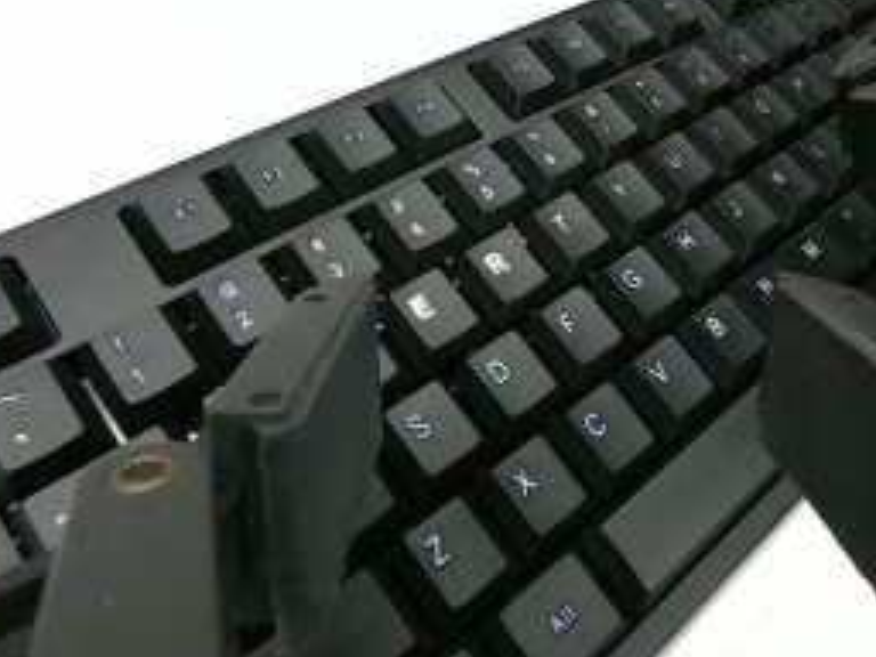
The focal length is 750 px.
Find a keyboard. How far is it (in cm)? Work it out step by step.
Pixel: (576, 183)
Edges: (432, 63), (660, 646)
Size in pixels = √((660 - 432)² + (646 - 63)²) = 626 px
Actual size ≈ 13.4 cm
Distance = focal length × actual size / size in pixels = 750 × 13.4 / 626 = 16.1 cm
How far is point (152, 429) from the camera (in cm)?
12.0
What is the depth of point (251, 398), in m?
0.07
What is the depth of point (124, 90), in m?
0.18
